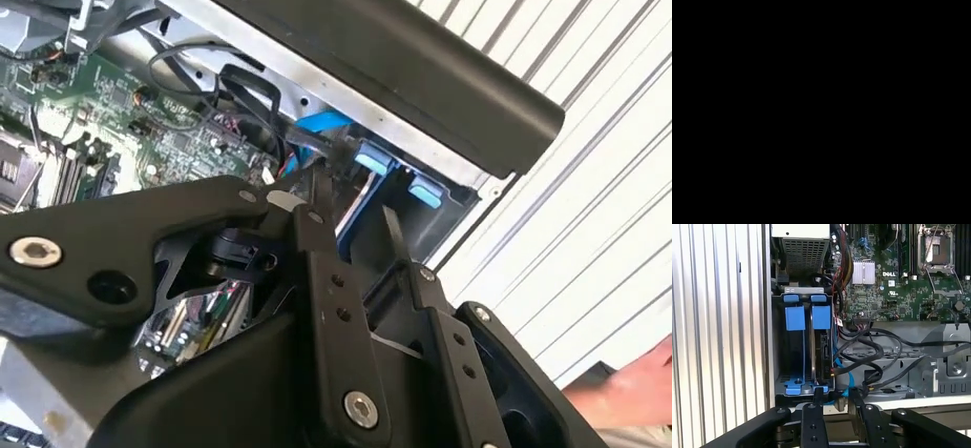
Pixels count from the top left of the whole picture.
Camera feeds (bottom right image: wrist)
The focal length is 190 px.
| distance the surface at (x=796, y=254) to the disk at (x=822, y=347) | 4.9 in |
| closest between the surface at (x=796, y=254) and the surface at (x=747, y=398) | the surface at (x=796, y=254) |
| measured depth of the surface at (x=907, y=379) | 11.3 in |
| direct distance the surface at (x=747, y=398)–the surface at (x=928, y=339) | 13.7 in |
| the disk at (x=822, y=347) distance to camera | 8.6 in |
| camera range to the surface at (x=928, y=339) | 12.8 in |
